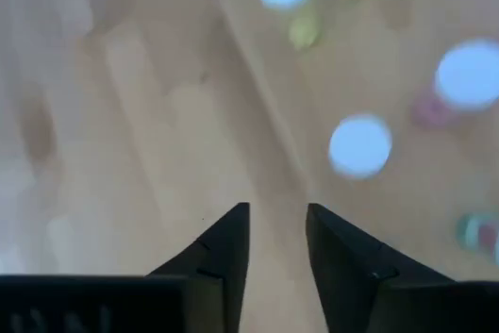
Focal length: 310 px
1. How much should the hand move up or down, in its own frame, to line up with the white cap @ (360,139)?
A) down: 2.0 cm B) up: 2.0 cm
B) up: 2.0 cm
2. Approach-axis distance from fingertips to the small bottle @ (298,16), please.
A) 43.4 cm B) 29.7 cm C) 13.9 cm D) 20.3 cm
C) 13.9 cm
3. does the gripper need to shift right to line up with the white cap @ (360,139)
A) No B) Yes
B) Yes
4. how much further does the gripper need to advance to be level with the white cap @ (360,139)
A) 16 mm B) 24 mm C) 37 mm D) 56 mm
C) 37 mm
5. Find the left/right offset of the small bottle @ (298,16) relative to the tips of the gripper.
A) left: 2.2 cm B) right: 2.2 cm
B) right: 2.2 cm
